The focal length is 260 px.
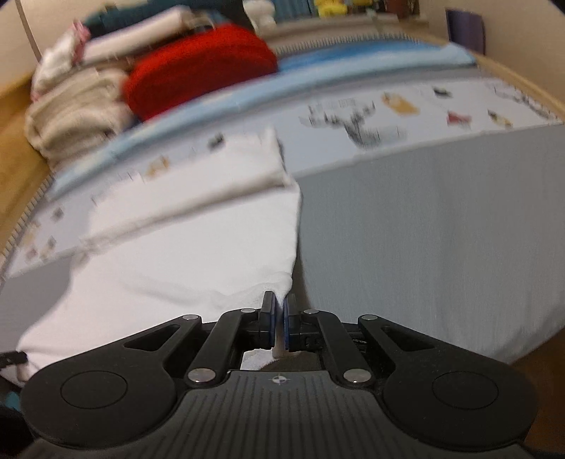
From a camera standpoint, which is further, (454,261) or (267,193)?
(267,193)

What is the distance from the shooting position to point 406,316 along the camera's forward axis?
237 millimetres

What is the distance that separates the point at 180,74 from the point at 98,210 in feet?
1.749

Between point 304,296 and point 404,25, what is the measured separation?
157.3 cm

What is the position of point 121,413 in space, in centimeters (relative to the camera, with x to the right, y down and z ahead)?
(-3.3, 3.7, 3.8)

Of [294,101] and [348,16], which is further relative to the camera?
[348,16]

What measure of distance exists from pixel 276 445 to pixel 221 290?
0.945 feet

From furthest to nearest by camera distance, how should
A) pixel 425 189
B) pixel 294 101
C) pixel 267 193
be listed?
pixel 294 101 > pixel 267 193 > pixel 425 189

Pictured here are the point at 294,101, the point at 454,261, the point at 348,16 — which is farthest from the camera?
the point at 348,16

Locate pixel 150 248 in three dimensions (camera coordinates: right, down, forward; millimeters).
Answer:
(-213, 20, 399)

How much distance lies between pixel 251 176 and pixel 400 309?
1.073 ft

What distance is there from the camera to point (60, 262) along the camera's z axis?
47.3cm

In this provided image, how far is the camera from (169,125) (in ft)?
2.416

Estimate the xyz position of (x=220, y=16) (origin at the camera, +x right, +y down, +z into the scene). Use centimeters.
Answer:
(-23.5, -87.6, 75.6)

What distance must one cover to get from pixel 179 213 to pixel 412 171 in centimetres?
39.8

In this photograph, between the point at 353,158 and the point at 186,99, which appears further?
the point at 186,99

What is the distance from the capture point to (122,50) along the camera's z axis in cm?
68.6

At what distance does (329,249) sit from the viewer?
31.8 cm

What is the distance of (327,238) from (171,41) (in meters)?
0.942

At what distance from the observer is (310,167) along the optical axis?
0.432m

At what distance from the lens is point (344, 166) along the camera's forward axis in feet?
1.358

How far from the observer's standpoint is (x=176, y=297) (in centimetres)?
32.3

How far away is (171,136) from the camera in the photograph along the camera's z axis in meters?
0.709
